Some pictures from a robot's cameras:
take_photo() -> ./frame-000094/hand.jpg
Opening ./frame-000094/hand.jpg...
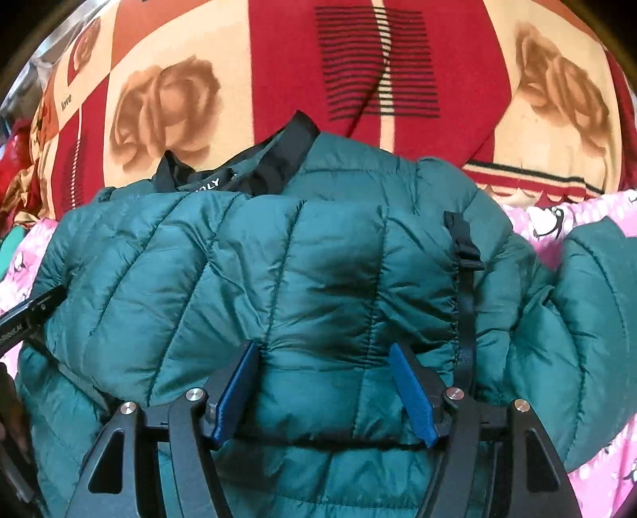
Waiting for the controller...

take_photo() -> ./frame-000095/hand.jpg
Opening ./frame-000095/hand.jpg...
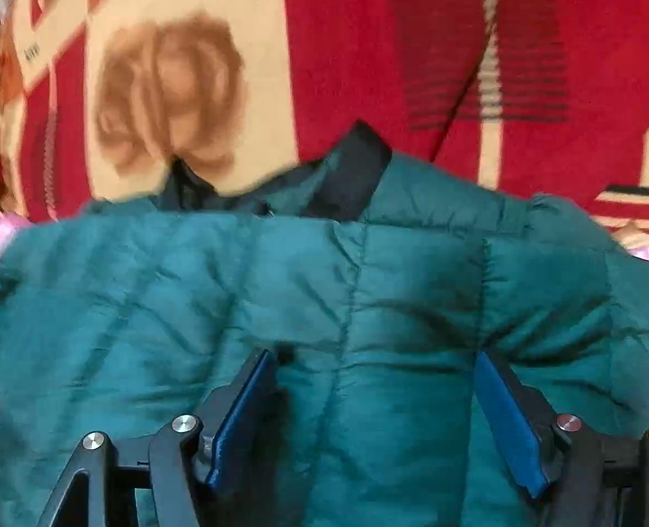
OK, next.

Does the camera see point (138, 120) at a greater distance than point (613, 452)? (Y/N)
Y
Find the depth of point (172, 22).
Approx. 8.1 inches
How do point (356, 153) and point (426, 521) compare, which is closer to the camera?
Point (426, 521)
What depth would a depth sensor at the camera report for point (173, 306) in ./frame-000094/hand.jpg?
Approx. 4.0 inches
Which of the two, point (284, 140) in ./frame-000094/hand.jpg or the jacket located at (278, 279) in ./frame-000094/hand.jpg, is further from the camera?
Point (284, 140) in ./frame-000094/hand.jpg
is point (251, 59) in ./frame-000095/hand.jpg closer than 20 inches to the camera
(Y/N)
Y
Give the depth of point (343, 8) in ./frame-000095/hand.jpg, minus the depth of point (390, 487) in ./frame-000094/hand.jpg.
3.9 inches
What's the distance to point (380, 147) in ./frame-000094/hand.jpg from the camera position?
Approx. 7.3 inches
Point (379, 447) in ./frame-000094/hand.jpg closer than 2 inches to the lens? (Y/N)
N
